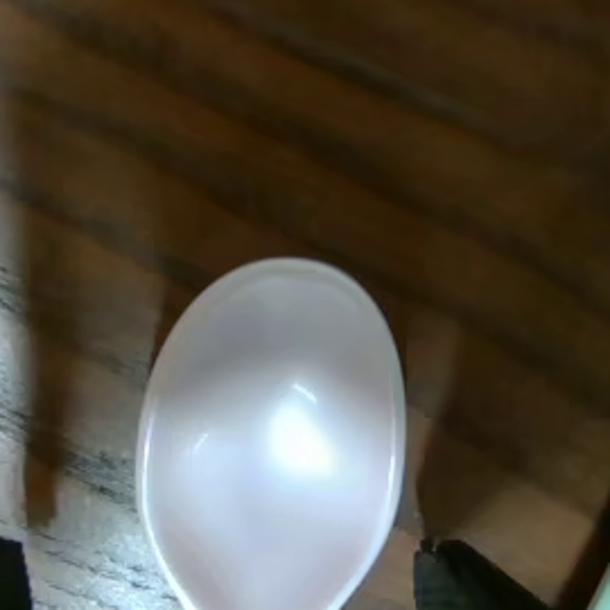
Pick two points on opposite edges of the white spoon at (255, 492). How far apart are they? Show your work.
True size: about 3.3 cm
Endpoints: (138, 492), (401, 492)
Size in pixels = 401 - 138 = 263 px
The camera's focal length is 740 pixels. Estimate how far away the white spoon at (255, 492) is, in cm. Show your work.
Depth = focal length * true size / size in pixels = 740 * 3.3 / 263 = 9.3 cm
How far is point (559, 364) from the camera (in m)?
0.094
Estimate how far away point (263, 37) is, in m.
0.080
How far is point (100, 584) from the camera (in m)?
0.108
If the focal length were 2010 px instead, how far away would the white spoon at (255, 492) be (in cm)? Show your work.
Depth = focal length * true size / size in pixels = 2010 * 3.3 / 263 = 25.2 cm
